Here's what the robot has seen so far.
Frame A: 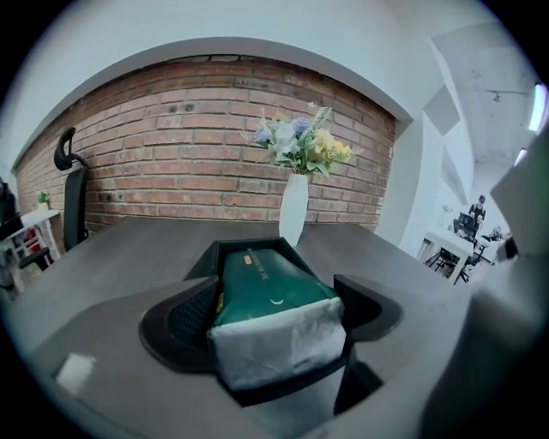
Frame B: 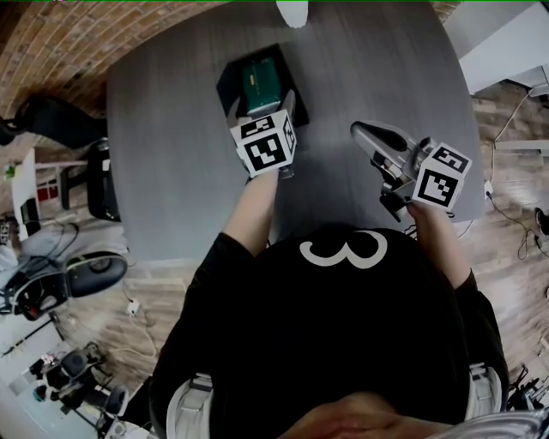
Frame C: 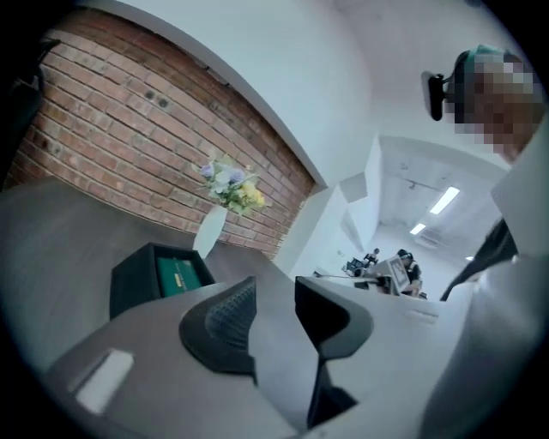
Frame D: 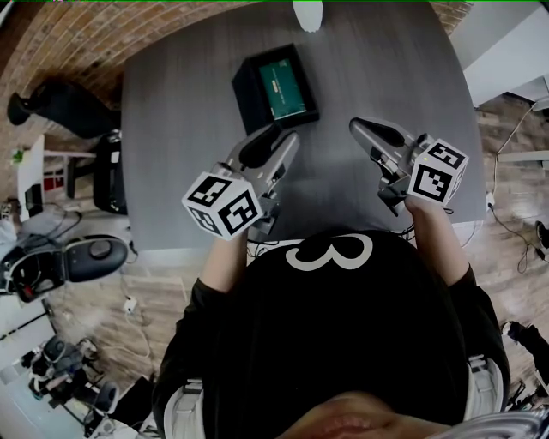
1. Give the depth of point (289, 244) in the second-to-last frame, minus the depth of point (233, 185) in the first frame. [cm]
53.1 cm
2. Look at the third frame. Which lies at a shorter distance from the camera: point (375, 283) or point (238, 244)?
point (375, 283)
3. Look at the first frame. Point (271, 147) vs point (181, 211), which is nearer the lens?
point (271, 147)
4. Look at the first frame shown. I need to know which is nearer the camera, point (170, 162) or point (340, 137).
point (170, 162)
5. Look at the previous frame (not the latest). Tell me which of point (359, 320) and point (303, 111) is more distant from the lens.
point (303, 111)
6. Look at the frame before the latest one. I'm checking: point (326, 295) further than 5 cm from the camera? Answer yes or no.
yes
